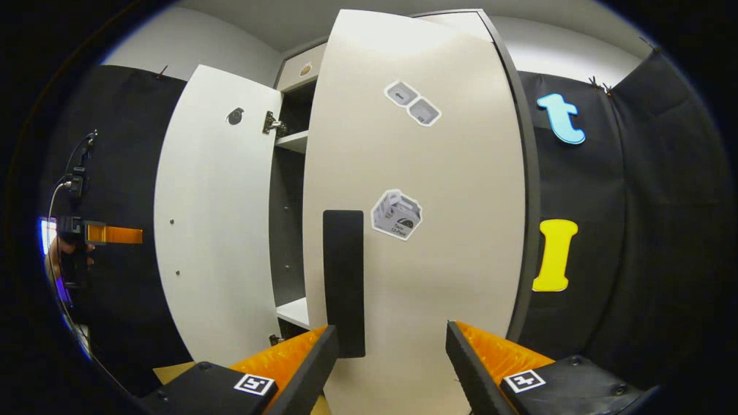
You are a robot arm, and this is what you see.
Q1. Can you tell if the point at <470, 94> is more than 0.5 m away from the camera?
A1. No

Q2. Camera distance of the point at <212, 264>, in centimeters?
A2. 35.9 cm

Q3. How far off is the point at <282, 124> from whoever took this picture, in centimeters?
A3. 52.8 cm

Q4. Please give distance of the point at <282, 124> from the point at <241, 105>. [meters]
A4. 0.131 m

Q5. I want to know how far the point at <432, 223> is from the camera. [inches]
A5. 9.0 in

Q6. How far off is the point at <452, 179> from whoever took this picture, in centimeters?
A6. 22.6 cm

